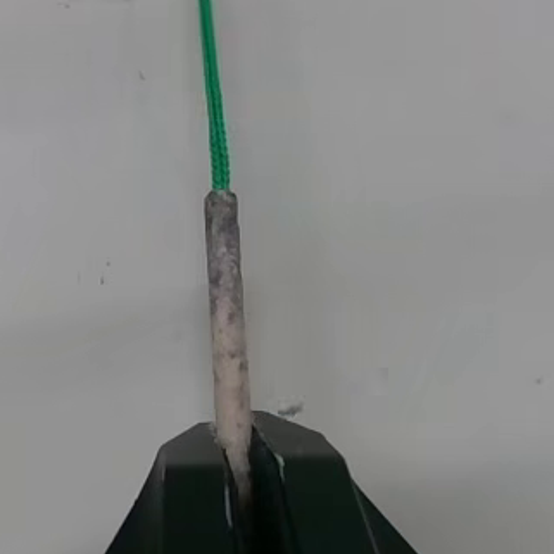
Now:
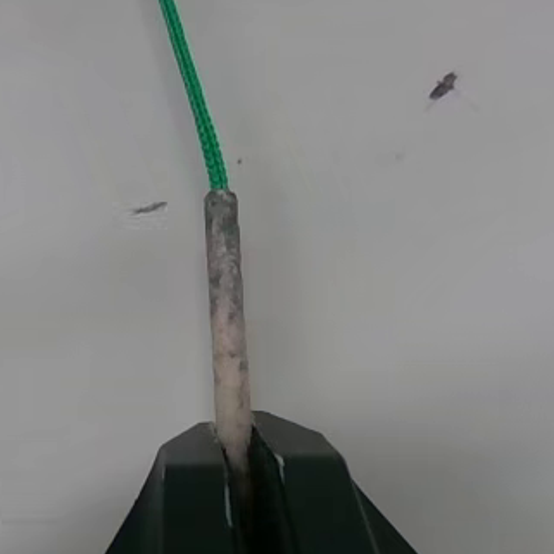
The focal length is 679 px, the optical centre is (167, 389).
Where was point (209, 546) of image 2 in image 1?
on the gripper
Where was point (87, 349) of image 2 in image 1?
hidden
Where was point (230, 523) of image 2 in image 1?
on the gripper
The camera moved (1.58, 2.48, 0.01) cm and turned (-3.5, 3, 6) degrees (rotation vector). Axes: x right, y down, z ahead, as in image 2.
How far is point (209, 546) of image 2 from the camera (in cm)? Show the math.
Match in image 1: it moves with the camera, so can't triangulate
Depth by eye ≈ 6.7 cm
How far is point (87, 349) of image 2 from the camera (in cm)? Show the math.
Match in image 1: hidden, so can't triangulate
Depth by eye ≈ 10.7 cm
